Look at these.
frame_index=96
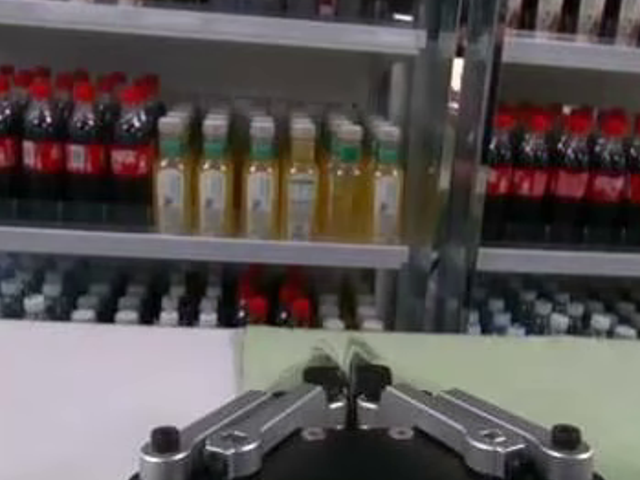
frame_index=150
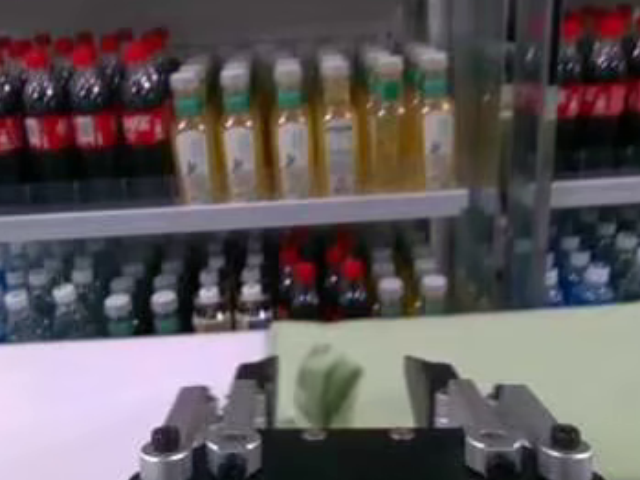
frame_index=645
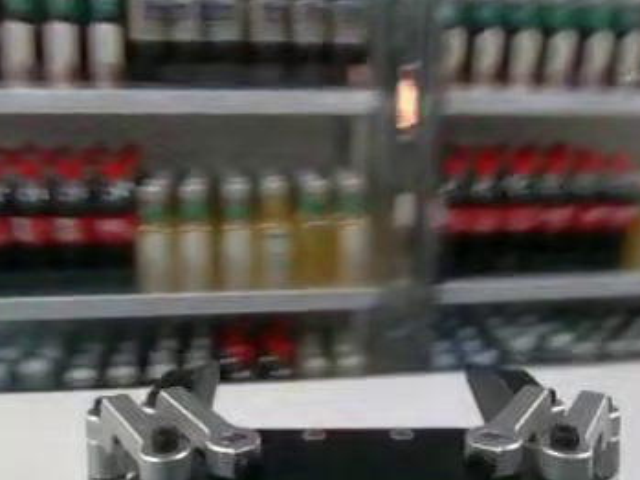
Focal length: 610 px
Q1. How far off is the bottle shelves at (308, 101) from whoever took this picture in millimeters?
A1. 1070 millimeters

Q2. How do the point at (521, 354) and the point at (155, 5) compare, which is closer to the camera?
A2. the point at (155, 5)

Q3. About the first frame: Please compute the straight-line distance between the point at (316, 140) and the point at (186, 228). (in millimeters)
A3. 273 millimeters

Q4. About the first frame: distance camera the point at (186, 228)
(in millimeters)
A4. 1012 millimeters

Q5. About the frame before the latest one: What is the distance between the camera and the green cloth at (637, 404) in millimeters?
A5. 296 millimeters

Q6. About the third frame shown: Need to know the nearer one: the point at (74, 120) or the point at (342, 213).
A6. the point at (342, 213)

